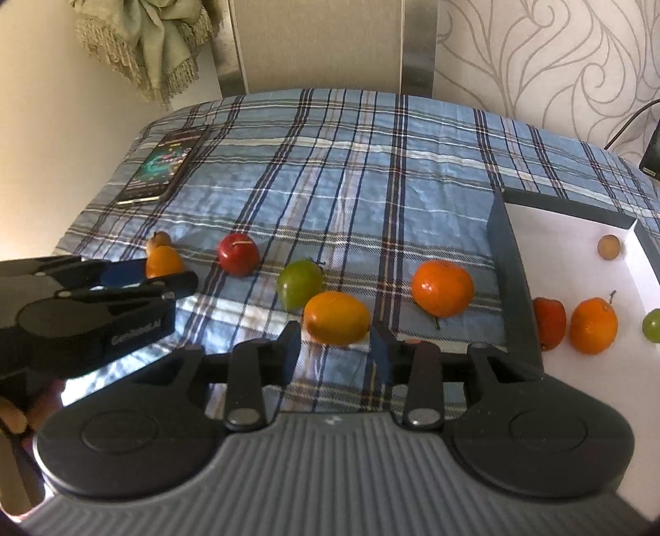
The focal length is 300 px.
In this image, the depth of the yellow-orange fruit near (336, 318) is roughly 0.167 m.
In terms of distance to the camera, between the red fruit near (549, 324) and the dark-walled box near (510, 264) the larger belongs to the dark-walled box.
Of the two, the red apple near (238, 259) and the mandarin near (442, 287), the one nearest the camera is the mandarin.
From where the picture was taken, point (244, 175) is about 0.302 m away.
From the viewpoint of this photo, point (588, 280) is 0.193 m away.
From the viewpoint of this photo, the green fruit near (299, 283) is 0.189 m away.
